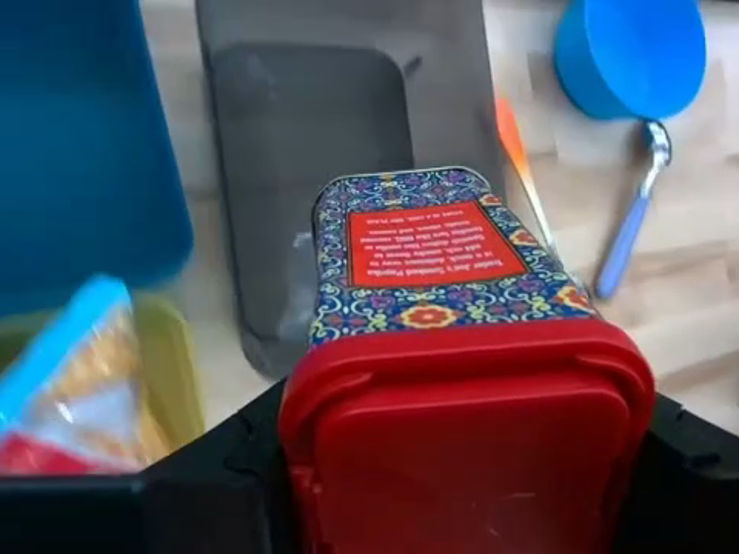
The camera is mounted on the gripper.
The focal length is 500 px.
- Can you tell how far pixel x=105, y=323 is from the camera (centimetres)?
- Around 18.6 cm
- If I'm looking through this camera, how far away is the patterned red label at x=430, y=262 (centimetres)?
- Around 7.7 cm
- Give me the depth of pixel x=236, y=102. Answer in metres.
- Around 0.286 m
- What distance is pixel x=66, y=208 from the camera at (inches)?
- Around 10.0 in
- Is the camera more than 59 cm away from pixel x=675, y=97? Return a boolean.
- False
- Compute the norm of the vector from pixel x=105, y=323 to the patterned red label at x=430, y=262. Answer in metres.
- Around 0.153 m
